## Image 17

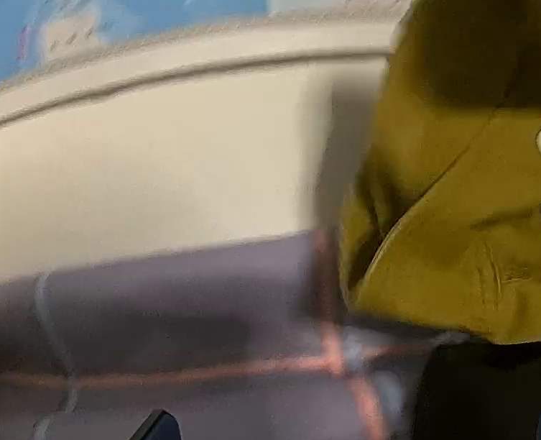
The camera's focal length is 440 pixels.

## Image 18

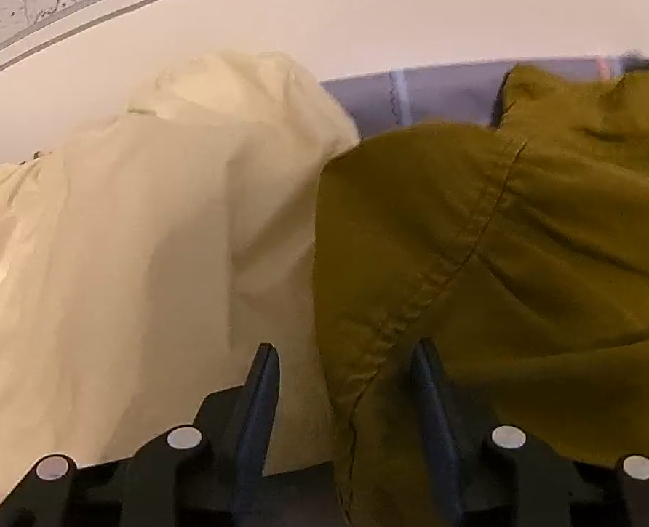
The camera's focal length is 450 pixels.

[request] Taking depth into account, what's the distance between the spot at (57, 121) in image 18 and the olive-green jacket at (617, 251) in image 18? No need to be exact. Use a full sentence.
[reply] Going straight from the spot at (57, 121) in image 18 to the olive-green jacket at (617, 251) in image 18 covers 42 cm.
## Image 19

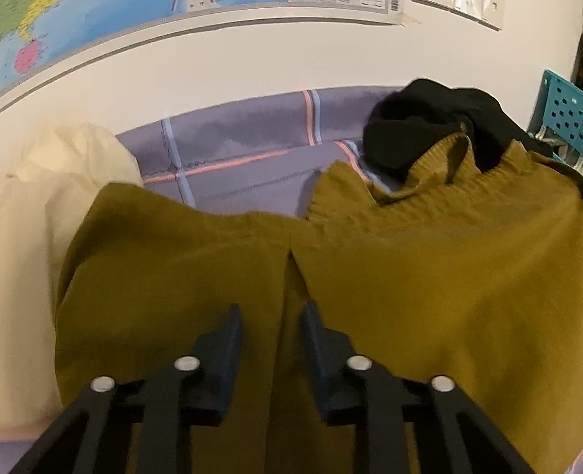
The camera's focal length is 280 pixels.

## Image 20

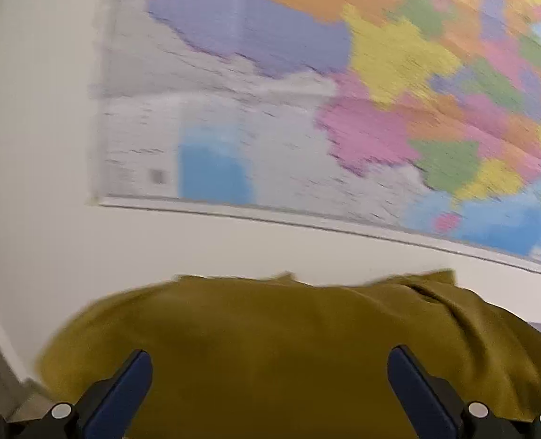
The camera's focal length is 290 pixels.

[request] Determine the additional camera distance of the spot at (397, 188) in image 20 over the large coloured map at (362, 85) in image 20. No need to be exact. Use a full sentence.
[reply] The offset in depth of the spot at (397, 188) in image 20 relative to the large coloured map at (362, 85) in image 20 is 5 cm.
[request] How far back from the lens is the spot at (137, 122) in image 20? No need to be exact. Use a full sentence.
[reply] Judging by eye, the spot at (137, 122) in image 20 is 36 cm from the camera.
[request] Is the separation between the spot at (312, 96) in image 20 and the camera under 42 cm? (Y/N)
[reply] Y
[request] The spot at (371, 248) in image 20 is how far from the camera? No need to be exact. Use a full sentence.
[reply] The spot at (371, 248) in image 20 is at a depth of 38 cm.
